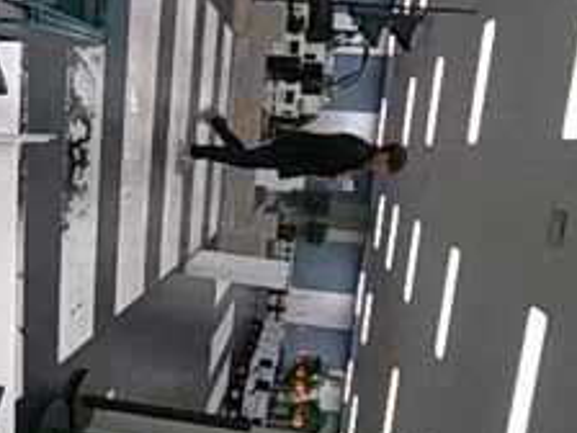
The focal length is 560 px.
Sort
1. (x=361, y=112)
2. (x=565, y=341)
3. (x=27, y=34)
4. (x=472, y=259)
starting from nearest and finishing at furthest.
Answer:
1. (x=27, y=34)
2. (x=565, y=341)
3. (x=472, y=259)
4. (x=361, y=112)

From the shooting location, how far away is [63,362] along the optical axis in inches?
97.78

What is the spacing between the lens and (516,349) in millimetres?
4432

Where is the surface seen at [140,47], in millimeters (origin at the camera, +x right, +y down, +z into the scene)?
(-854, -971, 3156)

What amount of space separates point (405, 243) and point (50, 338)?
26.210ft

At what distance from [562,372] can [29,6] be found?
12.984 feet

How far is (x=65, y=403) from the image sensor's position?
2419 millimetres

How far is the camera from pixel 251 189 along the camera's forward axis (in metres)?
8.081

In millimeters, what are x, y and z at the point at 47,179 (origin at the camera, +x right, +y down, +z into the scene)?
(-983, -155, 2172)

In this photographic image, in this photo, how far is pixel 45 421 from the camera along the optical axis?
88.54 inches

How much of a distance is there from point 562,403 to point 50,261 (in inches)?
122.58

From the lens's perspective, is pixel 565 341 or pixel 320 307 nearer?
pixel 565 341

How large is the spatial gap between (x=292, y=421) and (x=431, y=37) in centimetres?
707.3

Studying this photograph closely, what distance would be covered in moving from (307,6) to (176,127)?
567.2 cm

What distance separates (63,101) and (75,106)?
0.120m

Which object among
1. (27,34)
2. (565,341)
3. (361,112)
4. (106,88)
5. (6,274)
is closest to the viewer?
(27,34)

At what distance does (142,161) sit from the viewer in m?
3.427

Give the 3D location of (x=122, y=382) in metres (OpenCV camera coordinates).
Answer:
(-1.060, 1.063, 3.414)

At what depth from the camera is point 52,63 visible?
2.121 metres

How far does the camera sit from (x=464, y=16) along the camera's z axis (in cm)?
752.8

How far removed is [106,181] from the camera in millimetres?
2829

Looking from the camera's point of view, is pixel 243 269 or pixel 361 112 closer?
pixel 243 269

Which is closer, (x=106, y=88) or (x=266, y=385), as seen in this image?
(x=106, y=88)
